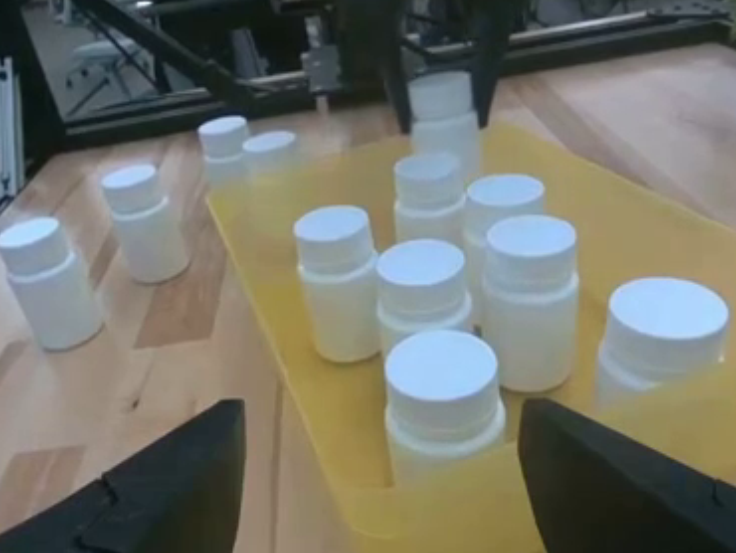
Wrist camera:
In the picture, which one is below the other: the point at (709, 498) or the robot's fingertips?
the point at (709, 498)
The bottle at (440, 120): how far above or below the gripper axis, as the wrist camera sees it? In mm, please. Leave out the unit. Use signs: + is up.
30
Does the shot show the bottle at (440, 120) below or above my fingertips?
above
